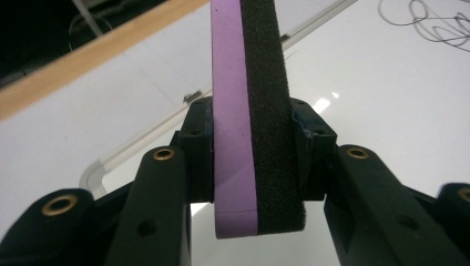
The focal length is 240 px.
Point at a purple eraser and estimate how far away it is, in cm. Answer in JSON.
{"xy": [235, 205], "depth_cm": 8.5}
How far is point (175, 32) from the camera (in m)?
0.329
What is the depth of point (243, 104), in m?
0.097
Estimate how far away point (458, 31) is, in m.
0.255
